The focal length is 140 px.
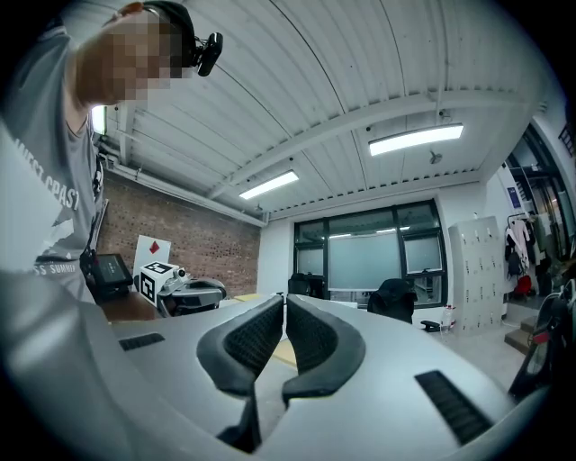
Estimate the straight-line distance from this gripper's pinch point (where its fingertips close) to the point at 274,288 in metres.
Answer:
4.025

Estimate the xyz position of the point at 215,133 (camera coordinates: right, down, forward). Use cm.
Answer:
(-95.7, -134.6, 157.4)

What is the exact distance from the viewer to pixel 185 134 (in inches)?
59.24

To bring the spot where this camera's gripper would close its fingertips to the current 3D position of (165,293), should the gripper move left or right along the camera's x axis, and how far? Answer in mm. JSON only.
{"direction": "left", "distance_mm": 219}

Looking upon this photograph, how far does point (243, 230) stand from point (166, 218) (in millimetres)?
2151

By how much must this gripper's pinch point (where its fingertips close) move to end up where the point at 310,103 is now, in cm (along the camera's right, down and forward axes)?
(31.3, -145.8, 107.5)

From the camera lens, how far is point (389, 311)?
3.858 ft

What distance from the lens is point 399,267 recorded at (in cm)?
239.8

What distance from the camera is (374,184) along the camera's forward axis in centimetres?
253.0

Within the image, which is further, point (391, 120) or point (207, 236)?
point (207, 236)

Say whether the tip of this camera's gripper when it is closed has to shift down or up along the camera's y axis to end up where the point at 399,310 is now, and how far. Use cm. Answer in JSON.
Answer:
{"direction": "down", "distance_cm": 88.9}

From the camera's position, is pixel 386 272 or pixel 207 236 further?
pixel 207 236

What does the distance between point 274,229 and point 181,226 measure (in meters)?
2.613

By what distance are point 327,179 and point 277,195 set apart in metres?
1.283

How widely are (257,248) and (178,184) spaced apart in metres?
2.967

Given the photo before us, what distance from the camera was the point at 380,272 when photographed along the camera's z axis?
262.1 centimetres

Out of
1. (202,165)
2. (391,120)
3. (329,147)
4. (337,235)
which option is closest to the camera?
(391,120)

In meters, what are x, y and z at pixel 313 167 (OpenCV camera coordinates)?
(0.537, -1.093, 2.280)

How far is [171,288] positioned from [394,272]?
11.706 ft

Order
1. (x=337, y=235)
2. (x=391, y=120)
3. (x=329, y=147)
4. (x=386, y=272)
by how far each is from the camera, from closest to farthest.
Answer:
1. (x=391, y=120)
2. (x=329, y=147)
3. (x=386, y=272)
4. (x=337, y=235)

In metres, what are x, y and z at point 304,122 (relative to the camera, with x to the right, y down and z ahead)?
(0.263, -1.336, 1.433)

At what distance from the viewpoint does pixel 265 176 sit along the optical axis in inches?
102.27

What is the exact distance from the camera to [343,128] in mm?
1255

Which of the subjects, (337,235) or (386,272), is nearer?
(386,272)

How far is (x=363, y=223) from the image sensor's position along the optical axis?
124.79 inches

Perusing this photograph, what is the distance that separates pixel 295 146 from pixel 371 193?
6.993ft

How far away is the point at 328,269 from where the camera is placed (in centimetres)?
328.7
